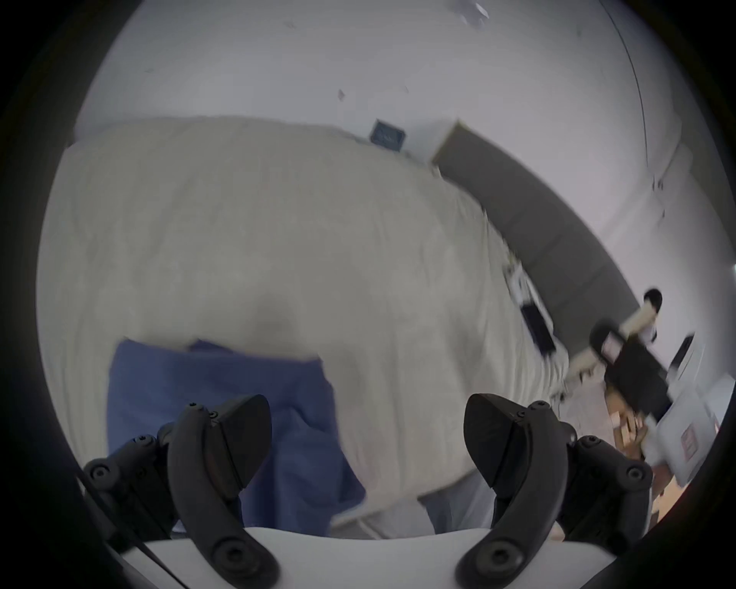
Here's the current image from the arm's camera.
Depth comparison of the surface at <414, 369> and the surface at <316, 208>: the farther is the surface at <316, 208>.
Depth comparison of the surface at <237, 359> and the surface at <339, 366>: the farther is the surface at <339, 366>.
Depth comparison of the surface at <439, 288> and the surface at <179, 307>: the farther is the surface at <439, 288>.
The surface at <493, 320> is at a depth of 41.2 centimetres.
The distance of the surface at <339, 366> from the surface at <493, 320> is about 34.9 centimetres.
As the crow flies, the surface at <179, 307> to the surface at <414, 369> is 29.7 centimetres.
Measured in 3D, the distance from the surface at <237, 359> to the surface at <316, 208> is 29.8 centimetres.
